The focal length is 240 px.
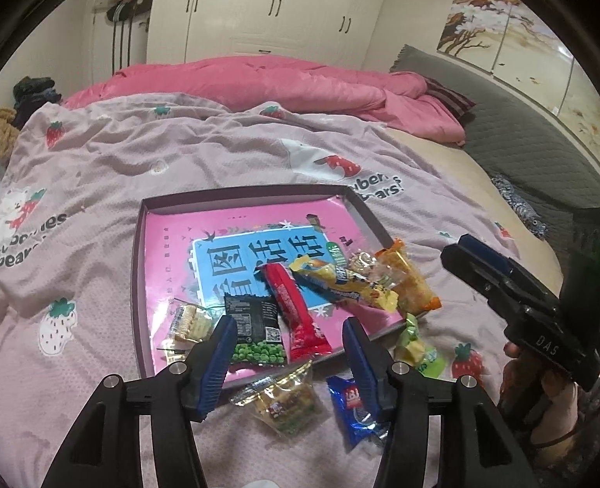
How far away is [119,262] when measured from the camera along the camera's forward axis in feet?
0.69

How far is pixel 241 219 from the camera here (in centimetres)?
30.5

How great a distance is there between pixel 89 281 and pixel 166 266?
0.10m

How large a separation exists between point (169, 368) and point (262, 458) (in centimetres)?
14.3

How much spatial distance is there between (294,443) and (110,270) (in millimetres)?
248

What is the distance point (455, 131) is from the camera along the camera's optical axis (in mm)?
1092

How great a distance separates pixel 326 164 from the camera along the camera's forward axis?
42.5 cm

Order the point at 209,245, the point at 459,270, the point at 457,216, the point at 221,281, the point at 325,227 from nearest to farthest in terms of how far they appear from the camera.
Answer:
the point at 459,270 → the point at 221,281 → the point at 209,245 → the point at 325,227 → the point at 457,216

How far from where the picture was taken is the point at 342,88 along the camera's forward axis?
29.60 inches

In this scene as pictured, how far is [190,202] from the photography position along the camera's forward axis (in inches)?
11.08

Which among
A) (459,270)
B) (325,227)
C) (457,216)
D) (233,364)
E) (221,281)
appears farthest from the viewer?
(457,216)

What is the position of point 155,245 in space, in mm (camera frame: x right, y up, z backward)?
(-165, 1, -238)

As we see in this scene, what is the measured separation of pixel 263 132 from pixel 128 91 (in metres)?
0.45

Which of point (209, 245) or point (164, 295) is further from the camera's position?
point (209, 245)

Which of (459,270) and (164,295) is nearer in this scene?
(459,270)

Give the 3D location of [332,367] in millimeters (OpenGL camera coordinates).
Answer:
(32, -117, -207)

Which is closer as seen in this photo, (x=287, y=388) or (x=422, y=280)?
(x=287, y=388)

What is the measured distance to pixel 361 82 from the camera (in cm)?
109.5

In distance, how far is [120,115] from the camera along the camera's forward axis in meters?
0.36

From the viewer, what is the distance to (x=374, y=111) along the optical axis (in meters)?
0.86

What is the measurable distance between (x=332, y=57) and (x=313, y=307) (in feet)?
9.70

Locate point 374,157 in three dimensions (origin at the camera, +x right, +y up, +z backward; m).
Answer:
(0.176, 0.205, -0.521)

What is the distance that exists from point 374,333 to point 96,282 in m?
0.30
